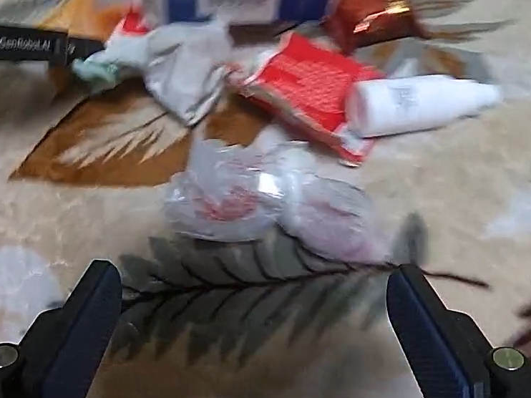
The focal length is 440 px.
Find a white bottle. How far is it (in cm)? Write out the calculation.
Pixel: (419, 104)
Edges: (419, 75), (426, 130)
Apparent size = √((426 − 419)² + (130 − 75)²) = 55 px
Real size ≈ 3.0 cm
Depth = focal length × real size / apparent size = 440 × 3.0 / 55 = 24.0 cm
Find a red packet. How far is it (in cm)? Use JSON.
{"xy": [306, 83], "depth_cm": 24.8}
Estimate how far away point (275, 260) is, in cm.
19.6
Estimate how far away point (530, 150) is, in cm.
21.3
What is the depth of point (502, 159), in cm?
21.3
